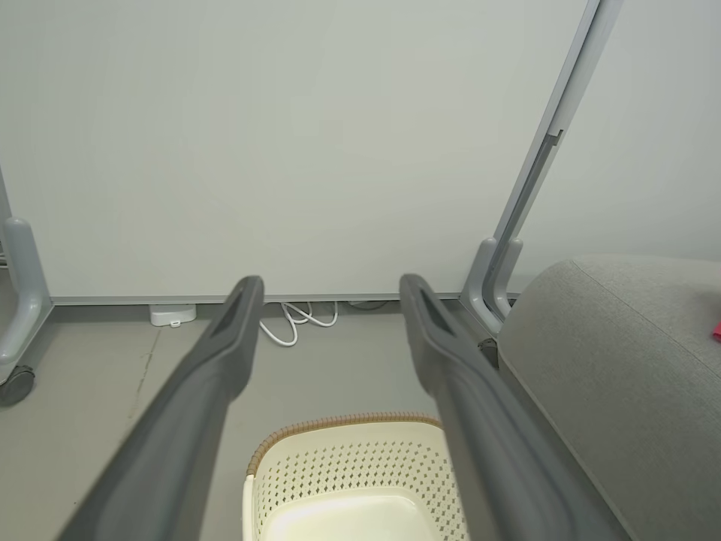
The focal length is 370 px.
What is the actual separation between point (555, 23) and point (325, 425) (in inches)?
30.99

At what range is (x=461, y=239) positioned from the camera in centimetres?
87.4

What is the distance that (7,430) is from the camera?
524 millimetres

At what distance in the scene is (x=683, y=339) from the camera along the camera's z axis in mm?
460

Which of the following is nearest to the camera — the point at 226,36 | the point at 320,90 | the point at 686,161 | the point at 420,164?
the point at 226,36

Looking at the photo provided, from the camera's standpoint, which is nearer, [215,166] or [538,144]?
[215,166]

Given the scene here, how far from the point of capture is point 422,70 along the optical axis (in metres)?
0.636

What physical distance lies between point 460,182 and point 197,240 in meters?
0.554

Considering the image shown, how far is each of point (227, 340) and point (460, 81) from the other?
2.368ft

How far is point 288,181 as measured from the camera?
680 mm

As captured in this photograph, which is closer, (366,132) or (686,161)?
(366,132)

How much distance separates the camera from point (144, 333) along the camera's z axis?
74.6cm

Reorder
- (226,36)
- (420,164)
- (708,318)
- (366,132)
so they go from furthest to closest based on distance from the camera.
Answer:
(420,164) > (366,132) > (226,36) > (708,318)

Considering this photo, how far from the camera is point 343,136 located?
663 mm

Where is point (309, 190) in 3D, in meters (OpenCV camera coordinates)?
(-0.098, -0.155, 0.699)

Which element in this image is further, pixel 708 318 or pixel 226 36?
pixel 226 36

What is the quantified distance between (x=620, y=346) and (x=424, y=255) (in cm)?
43.7

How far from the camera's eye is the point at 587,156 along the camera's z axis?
2.749 ft

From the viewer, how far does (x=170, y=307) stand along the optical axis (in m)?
0.774

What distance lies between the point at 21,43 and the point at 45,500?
0.635m

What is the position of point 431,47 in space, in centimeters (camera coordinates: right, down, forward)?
(12.3, -38.4, 61.9)

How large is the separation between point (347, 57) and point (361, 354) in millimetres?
588

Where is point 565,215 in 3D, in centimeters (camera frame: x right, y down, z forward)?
(51.1, -13.8, 92.3)
